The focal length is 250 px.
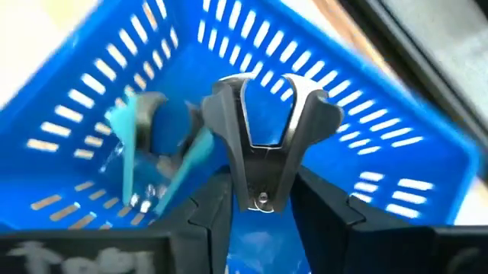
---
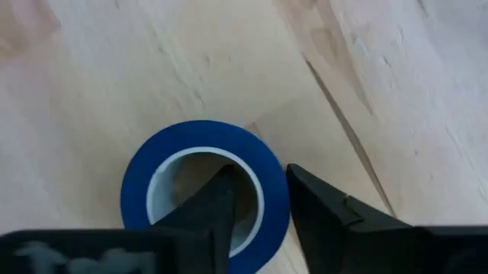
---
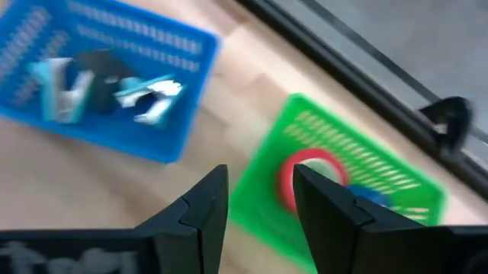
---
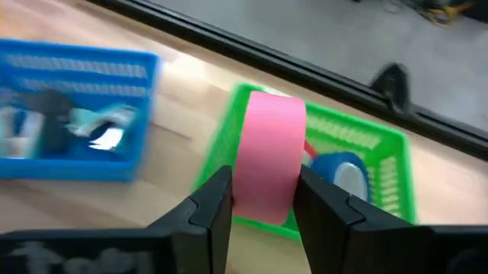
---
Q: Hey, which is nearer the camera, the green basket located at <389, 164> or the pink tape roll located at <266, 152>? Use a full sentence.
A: Between the green basket located at <389, 164> and the pink tape roll located at <266, 152>, the one more in the foreground is the pink tape roll.
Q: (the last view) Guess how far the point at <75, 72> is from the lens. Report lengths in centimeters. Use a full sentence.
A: Looking through the camera, the point at <75, 72> is about 23.0 centimetres away.
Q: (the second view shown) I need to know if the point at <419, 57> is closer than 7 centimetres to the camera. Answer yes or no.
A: No
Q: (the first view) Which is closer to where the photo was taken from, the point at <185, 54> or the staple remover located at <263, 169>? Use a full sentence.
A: For the point at <185, 54> versus the staple remover located at <263, 169>, closer to the camera is the staple remover located at <263, 169>.
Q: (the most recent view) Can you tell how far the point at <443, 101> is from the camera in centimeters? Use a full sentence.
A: Looking through the camera, the point at <443, 101> is about 166.6 centimetres away.
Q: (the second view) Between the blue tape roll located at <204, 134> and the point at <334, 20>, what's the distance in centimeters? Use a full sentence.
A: The 3D distance between the blue tape roll located at <204, 134> and the point at <334, 20> comes to 7.5 centimetres.
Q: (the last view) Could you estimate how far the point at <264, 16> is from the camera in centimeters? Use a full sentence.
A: Measured from the camera, the point at <264, 16> is 189.7 centimetres away.
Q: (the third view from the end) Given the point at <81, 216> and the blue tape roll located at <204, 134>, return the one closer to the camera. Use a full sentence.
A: Out of the point at <81, 216> and the blue tape roll located at <204, 134>, closest to the camera is the blue tape roll located at <204, 134>.
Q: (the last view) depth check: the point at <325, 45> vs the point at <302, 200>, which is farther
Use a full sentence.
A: Between the point at <302, 200> and the point at <325, 45>, the one that lies farther from the camera is the point at <325, 45>.
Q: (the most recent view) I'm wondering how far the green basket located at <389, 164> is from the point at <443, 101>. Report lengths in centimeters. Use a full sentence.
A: As the crow flies, the point at <443, 101> to the green basket located at <389, 164> is 191.6 centimetres.
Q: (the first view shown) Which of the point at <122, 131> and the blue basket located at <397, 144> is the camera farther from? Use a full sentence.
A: As for the point at <122, 131> and the blue basket located at <397, 144>, the farther away is the blue basket located at <397, 144>.
